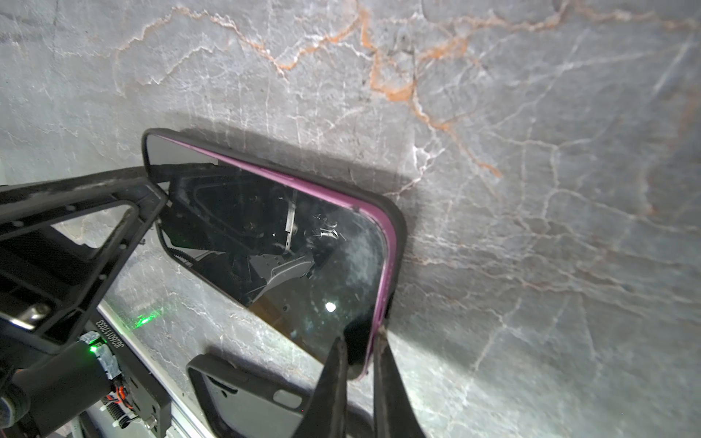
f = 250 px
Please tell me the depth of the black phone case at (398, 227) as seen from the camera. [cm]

8.4 centimetres

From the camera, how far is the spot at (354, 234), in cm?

8.2 centimetres

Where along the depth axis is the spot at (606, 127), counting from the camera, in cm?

6.0 centimetres

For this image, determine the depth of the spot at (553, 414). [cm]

8.3 centimetres

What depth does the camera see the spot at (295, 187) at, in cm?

9.0 centimetres

